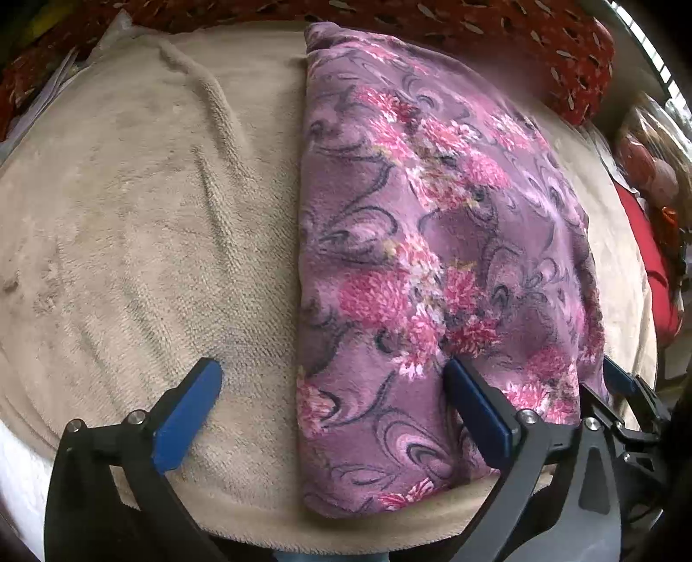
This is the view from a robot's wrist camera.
How far does the camera sit from the spot at (228, 439) (cm)? Approximately 8.4 centimetres
How far does the camera sit from the spot at (421, 386) (cm)? Approximately 8.8 centimetres
How far does the camera sit from the spot at (148, 348) (cm)? Approximately 8.7 centimetres
How far does the camera sit from the spot at (488, 210) (cm)? Approximately 10.3 centimetres
How far does the camera sit from the spot at (382, 192) (cm)? Approximately 9.5 centimetres
How far does the camera sit from the spot at (177, 390) (cm)? Approximately 7.1 centimetres
Could you estimate how far the spot at (466, 229) is from the camera (cm)? Approximately 10.5 centimetres
